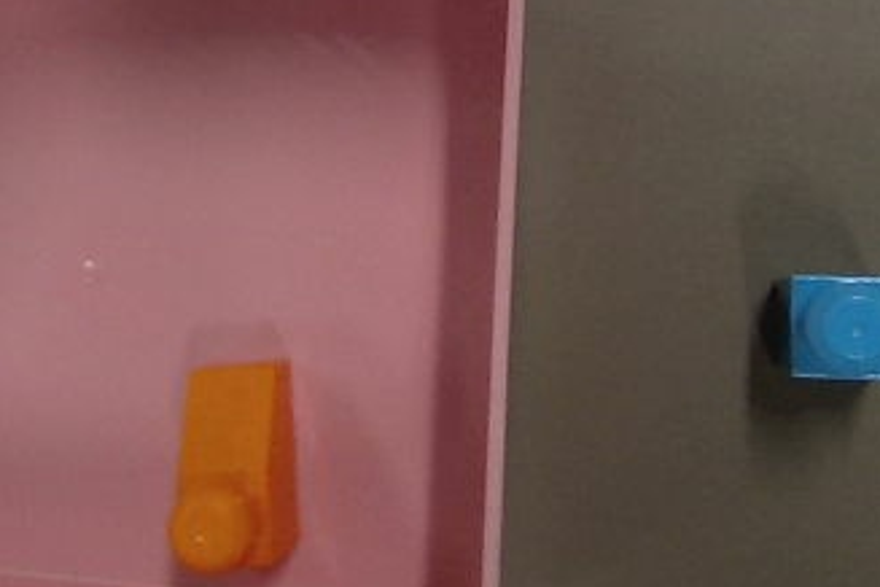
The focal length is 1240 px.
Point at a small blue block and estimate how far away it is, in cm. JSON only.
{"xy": [843, 319], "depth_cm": 36.3}
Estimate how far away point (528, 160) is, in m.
0.44
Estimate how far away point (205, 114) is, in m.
0.46
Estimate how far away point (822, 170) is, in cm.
42.5
